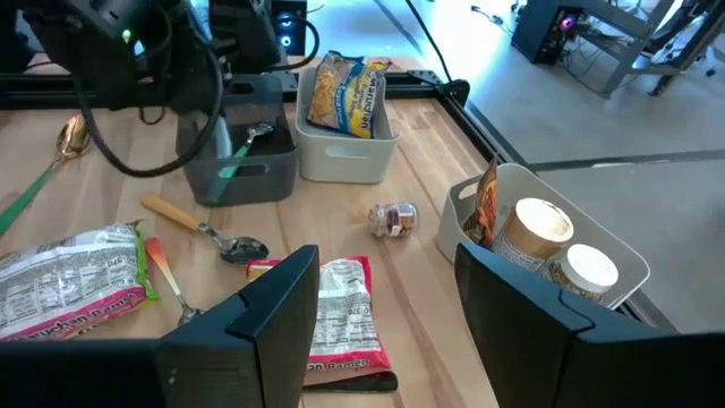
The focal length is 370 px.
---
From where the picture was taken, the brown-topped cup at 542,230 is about 35 centimeters away.
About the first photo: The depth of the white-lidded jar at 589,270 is 32 centimeters.
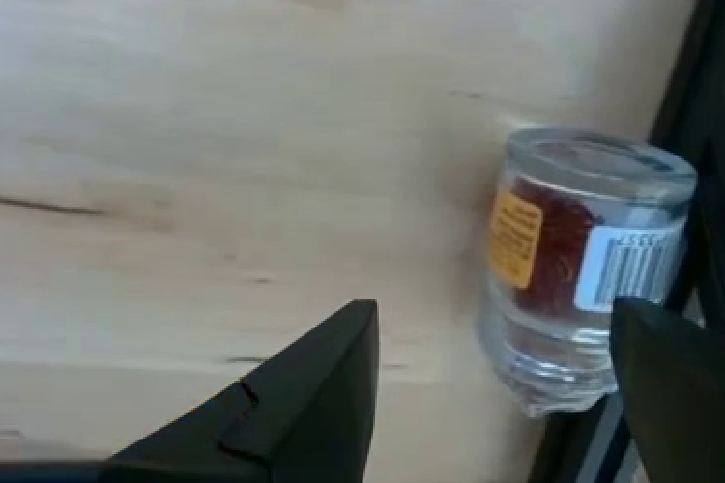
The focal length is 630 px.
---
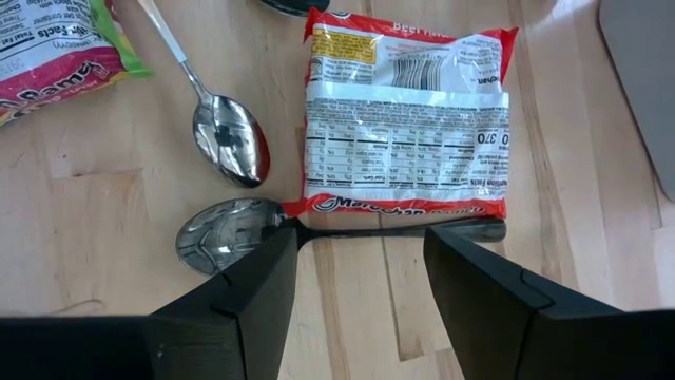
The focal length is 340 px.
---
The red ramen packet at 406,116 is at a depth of 19 centimeters.
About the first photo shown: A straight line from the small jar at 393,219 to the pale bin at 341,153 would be 12 centimeters long.
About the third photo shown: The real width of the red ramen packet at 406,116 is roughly 12 centimeters.
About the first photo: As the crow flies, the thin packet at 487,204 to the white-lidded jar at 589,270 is 13 centimeters.
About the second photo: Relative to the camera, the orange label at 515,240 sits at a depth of 14 centimeters.
